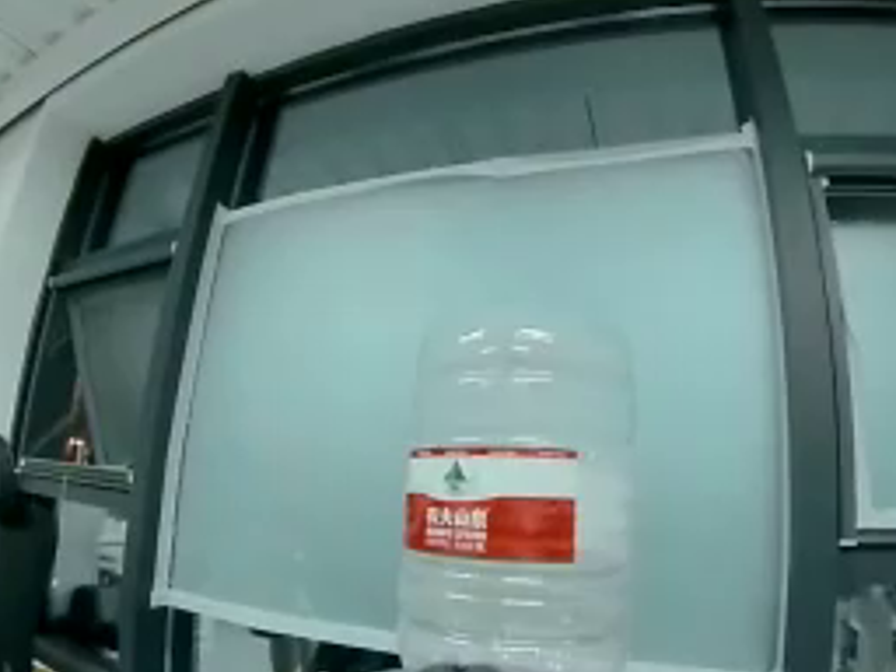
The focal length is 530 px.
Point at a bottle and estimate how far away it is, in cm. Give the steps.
Position in the image: (523, 421)
Edge pixels: (409, 488), (629, 501)
Size in pixels = sqrt((629 - 409)^2 + (501 - 488)^2) = 220 px
Real size: about 20.4 cm
Distance from the camera = focal length * real size / size in pixels = 530 * 20.4 / 220 = 49.1 cm
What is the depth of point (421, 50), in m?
1.465
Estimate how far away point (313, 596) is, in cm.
121.5
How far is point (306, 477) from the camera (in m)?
1.277
